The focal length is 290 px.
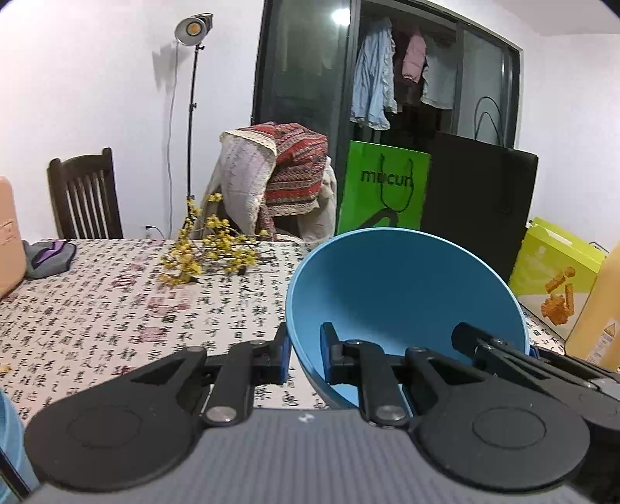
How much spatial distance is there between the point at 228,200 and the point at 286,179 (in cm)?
25.0

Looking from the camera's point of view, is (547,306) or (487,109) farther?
(487,109)

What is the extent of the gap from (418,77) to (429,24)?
59.8cm

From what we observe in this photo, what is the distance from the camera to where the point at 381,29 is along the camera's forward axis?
2116 mm

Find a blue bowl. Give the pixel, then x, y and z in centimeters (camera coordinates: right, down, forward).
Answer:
(403, 295), at (7.8, 3.0, 22.6)

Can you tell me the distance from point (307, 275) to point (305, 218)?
1141 mm

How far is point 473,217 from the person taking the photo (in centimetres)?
60.1

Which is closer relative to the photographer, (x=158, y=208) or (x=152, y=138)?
(x=152, y=138)

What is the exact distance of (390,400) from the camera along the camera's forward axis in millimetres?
66

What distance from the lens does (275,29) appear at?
1.619 meters

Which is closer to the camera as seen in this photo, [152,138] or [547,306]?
[547,306]

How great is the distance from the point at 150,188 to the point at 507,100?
124.66 inches

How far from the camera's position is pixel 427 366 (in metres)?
0.084

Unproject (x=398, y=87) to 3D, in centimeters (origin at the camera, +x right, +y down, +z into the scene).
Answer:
(91.8, -173.1, 247.1)

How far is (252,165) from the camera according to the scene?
1.062 metres

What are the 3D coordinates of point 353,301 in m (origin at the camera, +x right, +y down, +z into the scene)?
(0.036, 0.034, 0.224)

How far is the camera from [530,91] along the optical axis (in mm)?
1877

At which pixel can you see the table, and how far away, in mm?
(116, 310), 412 mm

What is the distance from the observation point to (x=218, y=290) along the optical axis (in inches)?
20.34

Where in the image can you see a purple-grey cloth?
(50, 256)
